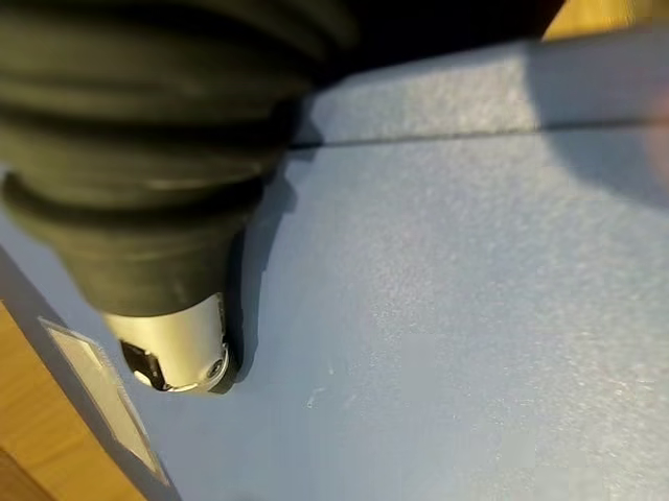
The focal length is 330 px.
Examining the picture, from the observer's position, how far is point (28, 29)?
92mm

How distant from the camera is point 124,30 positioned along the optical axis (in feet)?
0.238

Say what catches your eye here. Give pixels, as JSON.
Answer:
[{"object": "blue cover", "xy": [438, 314]}]

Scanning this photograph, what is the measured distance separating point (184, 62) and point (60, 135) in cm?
4.3

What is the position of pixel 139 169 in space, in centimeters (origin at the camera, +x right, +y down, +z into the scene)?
(-5.2, -2.8, 9.6)

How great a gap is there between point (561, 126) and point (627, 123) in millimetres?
17

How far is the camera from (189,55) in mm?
78

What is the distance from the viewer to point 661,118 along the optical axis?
6.2 centimetres

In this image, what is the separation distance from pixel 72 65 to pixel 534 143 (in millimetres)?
122

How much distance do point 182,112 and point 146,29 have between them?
2.0cm

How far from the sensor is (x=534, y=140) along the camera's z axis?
8.0 centimetres

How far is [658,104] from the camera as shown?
6.3 cm

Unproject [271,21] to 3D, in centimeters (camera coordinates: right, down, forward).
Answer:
(-1.2, -6.1, 8.2)

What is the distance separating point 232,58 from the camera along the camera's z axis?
0.082 m

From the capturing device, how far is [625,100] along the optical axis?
6.7cm
